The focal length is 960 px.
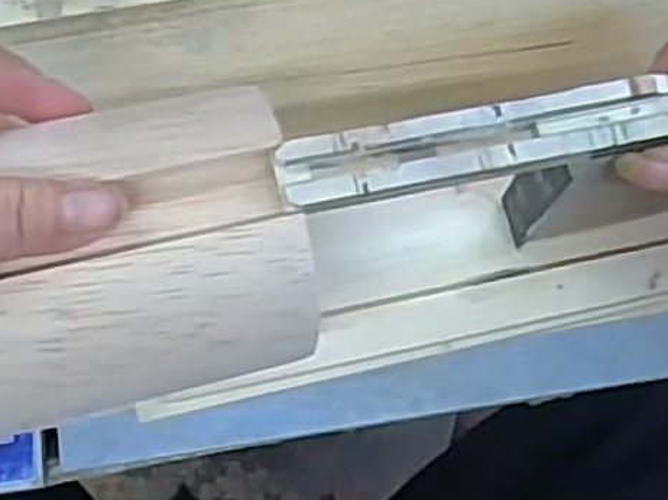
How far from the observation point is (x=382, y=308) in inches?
12.21

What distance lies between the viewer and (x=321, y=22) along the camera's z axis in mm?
349

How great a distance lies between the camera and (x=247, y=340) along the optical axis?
24.5 centimetres

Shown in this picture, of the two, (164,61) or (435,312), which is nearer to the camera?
(435,312)

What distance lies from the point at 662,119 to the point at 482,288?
8.6cm

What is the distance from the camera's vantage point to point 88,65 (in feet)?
1.127

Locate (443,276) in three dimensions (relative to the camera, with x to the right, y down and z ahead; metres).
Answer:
(0.036, 0.009, 0.316)

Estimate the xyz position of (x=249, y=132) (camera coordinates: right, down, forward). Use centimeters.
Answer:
(-2.2, -3.0, 24.2)

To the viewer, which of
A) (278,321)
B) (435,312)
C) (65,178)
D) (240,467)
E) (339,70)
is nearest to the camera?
(65,178)

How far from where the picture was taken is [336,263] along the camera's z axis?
0.312 metres

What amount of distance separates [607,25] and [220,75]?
14.5 cm

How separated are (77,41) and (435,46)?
0.431ft

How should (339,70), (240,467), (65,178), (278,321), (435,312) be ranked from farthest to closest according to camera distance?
1. (240,467)
2. (339,70)
3. (435,312)
4. (278,321)
5. (65,178)

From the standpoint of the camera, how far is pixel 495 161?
0.243m

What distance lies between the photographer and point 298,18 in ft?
1.145

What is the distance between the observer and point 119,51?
0.347 meters

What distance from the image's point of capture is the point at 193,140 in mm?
240

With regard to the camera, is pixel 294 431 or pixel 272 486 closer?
pixel 294 431

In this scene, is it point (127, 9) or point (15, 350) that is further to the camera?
point (127, 9)

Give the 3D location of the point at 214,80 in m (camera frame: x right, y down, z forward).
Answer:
(-0.043, -0.061, 0.339)

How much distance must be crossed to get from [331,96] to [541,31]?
0.083 metres

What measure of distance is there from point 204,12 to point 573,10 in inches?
5.42
